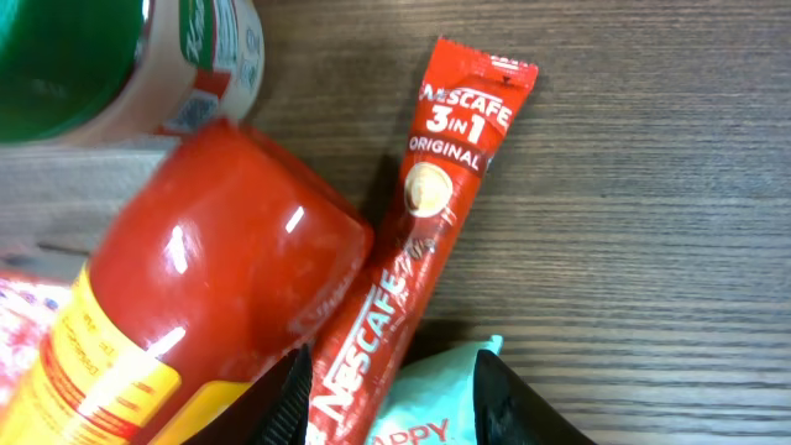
Does the green-lidded jar seen at (69,38) miss out on being the less distant of it and the packet seen at (476,87) from the lens?
No
To push the shiny teal package seen at (427,414) closer to the green-lidded jar seen at (69,38), which way in the camera image should the gripper shove it, left or right?
Left
Which piece, right or left, would the shiny teal package seen at (427,414) land in if the picture were sliced top to bottom at a point between the green-lidded jar seen at (69,38) and the shiny teal package seen at (427,414)?
Right
If they were exactly equal in size, which would fill more of the frame: the shiny teal package seen at (427,414) or the green-lidded jar seen at (69,38)?
The green-lidded jar
